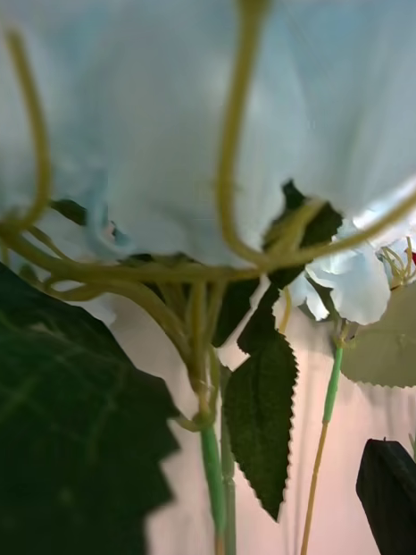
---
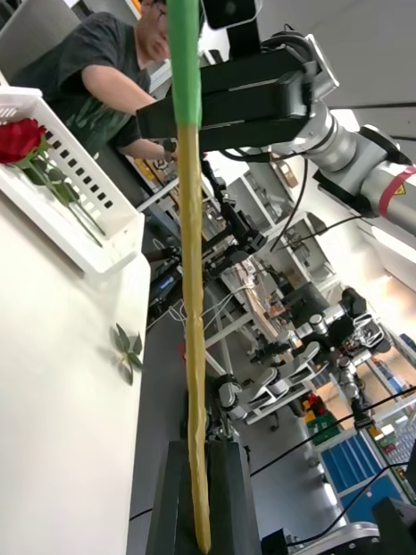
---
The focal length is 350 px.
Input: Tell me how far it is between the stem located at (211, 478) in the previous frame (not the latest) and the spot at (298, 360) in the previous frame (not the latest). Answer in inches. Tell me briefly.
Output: approx 3.8 inches
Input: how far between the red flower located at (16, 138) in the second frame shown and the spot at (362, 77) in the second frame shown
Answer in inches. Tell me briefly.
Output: It comes to 156.0 inches.
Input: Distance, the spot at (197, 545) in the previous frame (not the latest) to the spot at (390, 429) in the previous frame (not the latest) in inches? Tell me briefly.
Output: That's roughly 9.2 inches.
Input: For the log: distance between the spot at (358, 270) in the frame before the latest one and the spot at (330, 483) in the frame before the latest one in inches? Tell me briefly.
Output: Around 6.1 inches, point to point.
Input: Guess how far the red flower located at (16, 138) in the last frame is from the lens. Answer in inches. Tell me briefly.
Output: It's about 25.4 inches away.
